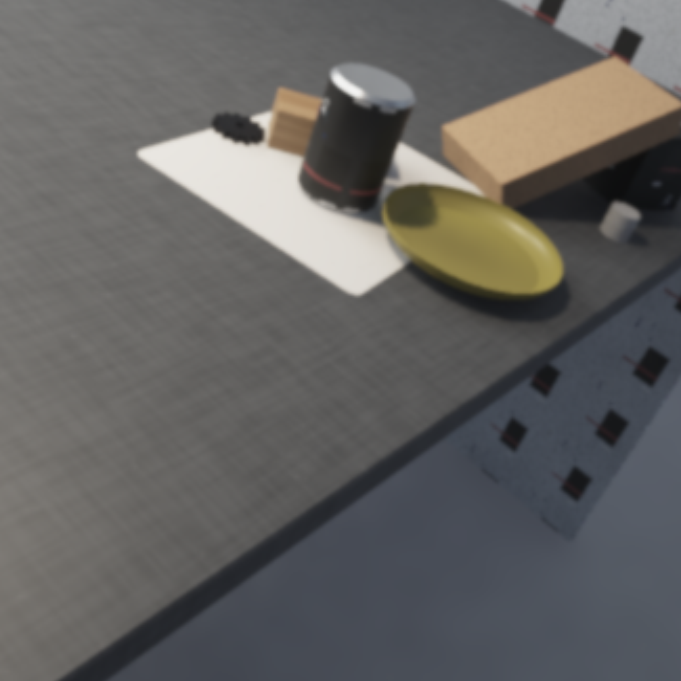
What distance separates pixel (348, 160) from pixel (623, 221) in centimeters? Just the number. 32
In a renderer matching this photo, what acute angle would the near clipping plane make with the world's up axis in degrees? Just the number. 36
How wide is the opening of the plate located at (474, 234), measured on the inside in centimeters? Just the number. 16
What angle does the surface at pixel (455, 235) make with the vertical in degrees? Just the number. 90
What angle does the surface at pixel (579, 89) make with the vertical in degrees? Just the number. 63
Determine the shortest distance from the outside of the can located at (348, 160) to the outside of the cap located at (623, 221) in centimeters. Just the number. 26
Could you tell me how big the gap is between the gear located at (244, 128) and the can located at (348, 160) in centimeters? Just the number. 5
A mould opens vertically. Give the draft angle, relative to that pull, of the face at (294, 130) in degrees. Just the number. 0
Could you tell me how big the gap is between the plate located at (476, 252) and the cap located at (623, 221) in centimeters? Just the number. 13
